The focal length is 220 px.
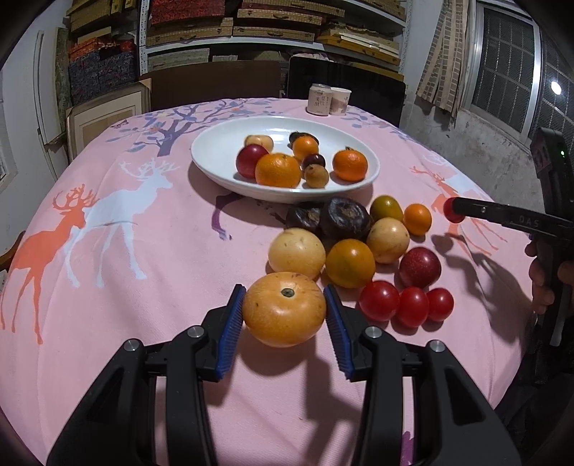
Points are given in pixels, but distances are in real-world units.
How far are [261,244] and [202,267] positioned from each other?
0.055m

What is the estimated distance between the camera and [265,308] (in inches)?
3.87

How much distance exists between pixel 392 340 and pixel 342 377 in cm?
7.0

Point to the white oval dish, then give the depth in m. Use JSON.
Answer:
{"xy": [215, 150], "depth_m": 0.290}

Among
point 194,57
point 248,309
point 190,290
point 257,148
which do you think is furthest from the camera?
point 194,57

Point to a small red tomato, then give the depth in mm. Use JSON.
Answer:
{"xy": [451, 212], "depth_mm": 187}

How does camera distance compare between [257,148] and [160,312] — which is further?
[257,148]

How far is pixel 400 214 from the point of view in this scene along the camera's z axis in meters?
0.206

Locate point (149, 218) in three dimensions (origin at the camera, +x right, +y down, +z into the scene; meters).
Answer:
(-0.138, -0.018, 0.197)

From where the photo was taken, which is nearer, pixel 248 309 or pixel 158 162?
pixel 248 309

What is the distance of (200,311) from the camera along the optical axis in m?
0.139

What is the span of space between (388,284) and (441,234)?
0.152m

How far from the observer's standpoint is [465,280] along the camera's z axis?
6.88 inches

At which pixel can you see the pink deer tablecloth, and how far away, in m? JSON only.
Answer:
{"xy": [143, 251], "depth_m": 0.161}

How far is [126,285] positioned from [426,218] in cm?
29.3

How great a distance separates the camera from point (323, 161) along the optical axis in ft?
0.832

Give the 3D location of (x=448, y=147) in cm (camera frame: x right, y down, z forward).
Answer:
(121.9, -65.5, 119.5)

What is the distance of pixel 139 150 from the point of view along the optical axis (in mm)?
318

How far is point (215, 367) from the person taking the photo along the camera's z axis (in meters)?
0.060

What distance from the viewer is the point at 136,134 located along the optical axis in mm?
379
